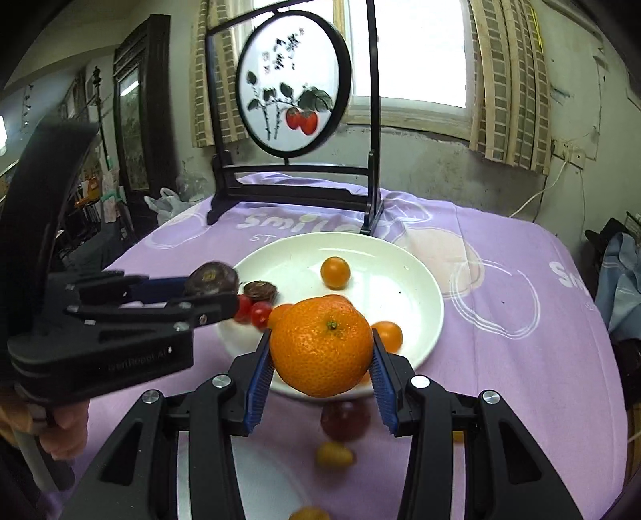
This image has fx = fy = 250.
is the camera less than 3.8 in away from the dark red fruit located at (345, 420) no
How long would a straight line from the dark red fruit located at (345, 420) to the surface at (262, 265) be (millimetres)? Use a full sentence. The dark red fruit located at (345, 420) and the surface at (262, 265) sit about 236 mm from each other.
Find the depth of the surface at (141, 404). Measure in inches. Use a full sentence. The estimated depth of the surface at (141, 404) from the camera is 2.2 in.
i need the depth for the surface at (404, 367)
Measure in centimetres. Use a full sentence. The surface at (404, 367) has a depth from the camera of 8.6 cm.
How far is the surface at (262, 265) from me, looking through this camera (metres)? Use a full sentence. In camera coordinates, the surface at (262, 265) has a depth of 0.337 m.
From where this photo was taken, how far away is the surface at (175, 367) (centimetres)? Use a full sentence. The distance from the camera to the surface at (175, 367) is 8.0 cm.
